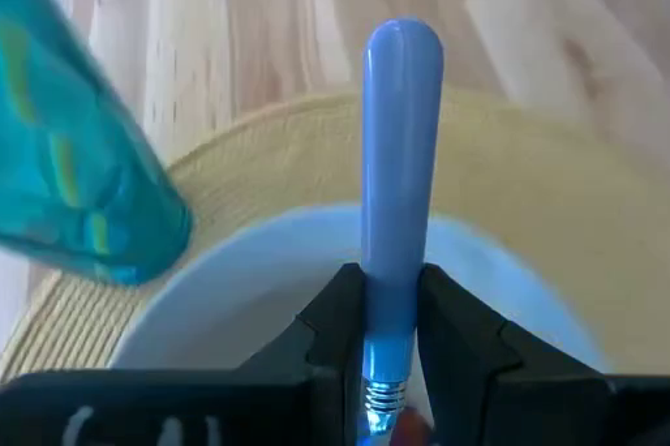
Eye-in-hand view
[INFO] width of the purple-blue handle at x=402, y=56: 1.4 centimetres
[INFO] the purple-blue handle at x=402, y=56 end-to-end length: 8.1 centimetres
